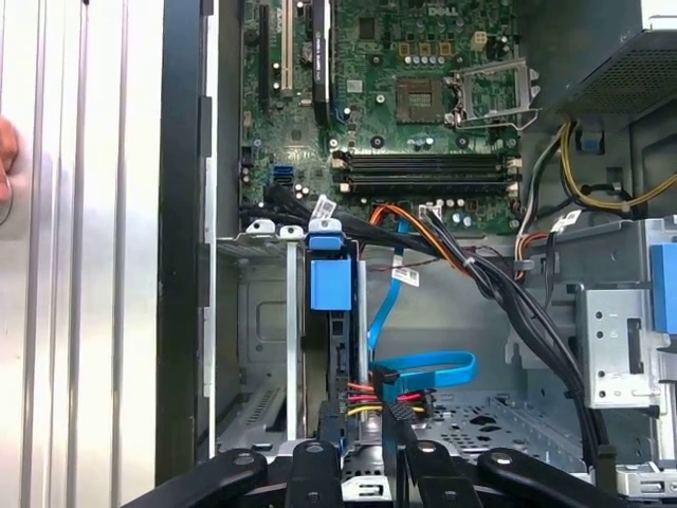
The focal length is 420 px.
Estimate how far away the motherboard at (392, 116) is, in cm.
36.6
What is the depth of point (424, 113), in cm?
37.3
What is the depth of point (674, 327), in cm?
20.9
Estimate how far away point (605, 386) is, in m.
0.216
